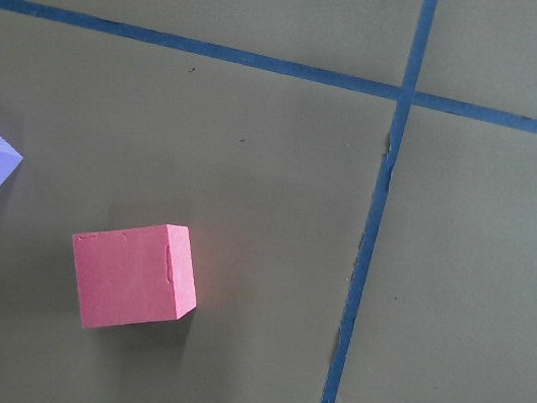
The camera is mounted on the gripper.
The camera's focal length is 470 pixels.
Jaw opening for the red block @ column 132, row 275? [mm] A rough figure will do. Format: JSON Answer: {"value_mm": 81}
